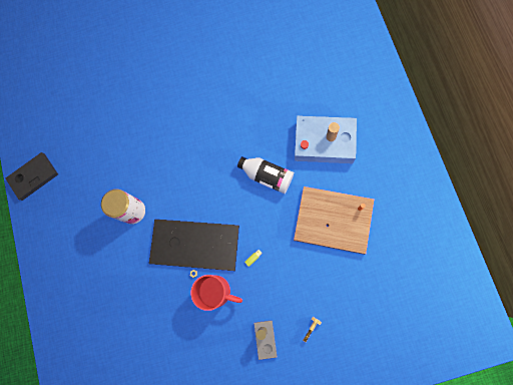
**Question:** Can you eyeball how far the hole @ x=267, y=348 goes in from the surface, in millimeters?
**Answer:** 6

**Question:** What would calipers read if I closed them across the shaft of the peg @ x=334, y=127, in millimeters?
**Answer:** 25

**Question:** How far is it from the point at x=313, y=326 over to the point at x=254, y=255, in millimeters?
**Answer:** 212

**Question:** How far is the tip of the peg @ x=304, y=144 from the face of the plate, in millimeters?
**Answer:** 11

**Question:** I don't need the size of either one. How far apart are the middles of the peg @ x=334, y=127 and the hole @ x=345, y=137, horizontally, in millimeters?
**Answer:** 35

